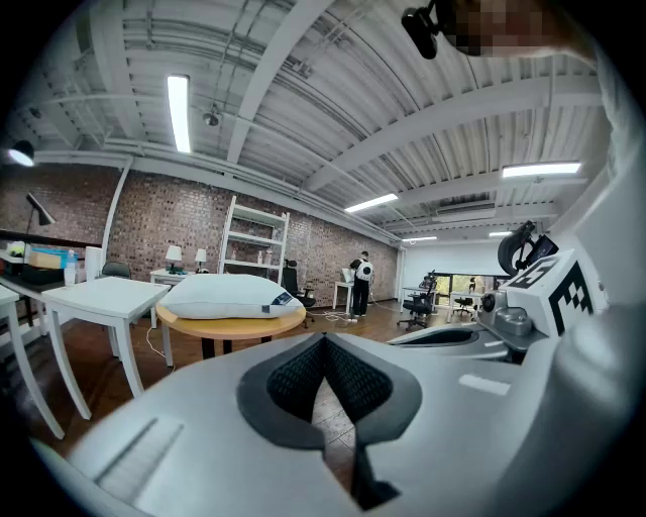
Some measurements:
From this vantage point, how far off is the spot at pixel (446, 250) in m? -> 4.62
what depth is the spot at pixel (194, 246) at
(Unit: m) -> 2.18
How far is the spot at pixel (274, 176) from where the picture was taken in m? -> 3.09
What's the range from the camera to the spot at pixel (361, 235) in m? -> 4.91
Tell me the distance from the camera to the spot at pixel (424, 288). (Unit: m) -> 4.45
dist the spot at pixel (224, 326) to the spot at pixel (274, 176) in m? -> 3.37
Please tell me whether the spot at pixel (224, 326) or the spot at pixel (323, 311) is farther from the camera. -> spot at pixel (323, 311)
